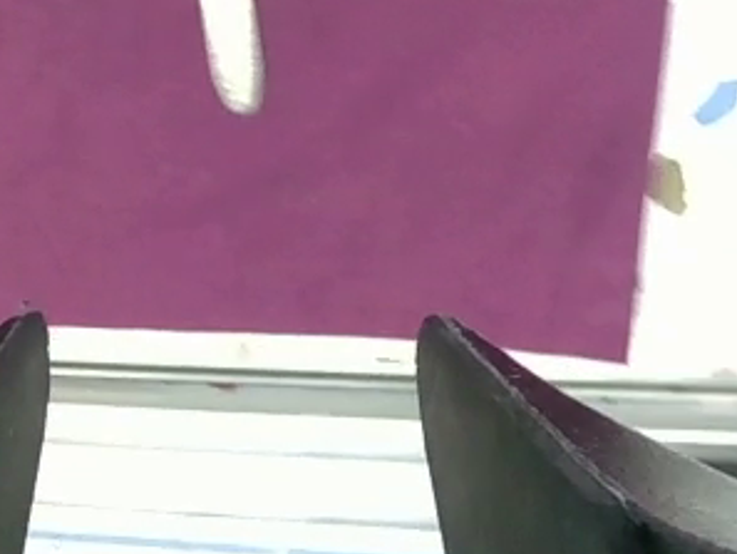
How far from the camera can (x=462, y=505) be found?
127 millimetres

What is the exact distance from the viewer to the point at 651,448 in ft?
0.328

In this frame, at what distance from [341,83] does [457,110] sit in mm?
32

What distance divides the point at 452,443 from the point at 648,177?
0.163 metres

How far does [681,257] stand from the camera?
0.286 meters

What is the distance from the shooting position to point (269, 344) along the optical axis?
1.018 feet

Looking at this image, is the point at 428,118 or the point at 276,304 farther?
the point at 276,304

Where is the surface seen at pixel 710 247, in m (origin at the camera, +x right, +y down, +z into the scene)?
(0.094, -0.009, 0.283)

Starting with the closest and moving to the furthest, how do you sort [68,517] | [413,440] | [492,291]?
[492,291]
[413,440]
[68,517]

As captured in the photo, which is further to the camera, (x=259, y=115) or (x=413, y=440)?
(x=413, y=440)

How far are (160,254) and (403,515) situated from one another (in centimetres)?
12.5

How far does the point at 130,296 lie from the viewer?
0.300m

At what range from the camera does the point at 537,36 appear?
25.2 centimetres

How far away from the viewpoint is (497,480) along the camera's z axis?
4.36 inches

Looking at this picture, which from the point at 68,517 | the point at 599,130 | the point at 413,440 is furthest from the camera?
the point at 68,517

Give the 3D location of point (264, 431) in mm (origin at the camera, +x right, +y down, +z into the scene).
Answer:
(-35, 51, 328)

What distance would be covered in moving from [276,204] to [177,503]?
0.128 meters

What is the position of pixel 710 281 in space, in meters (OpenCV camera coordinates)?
(0.095, 0.001, 0.289)

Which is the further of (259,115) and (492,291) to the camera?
(492,291)

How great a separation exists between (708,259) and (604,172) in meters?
0.042

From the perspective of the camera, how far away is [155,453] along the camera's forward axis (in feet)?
1.103

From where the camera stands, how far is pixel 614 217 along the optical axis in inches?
10.77
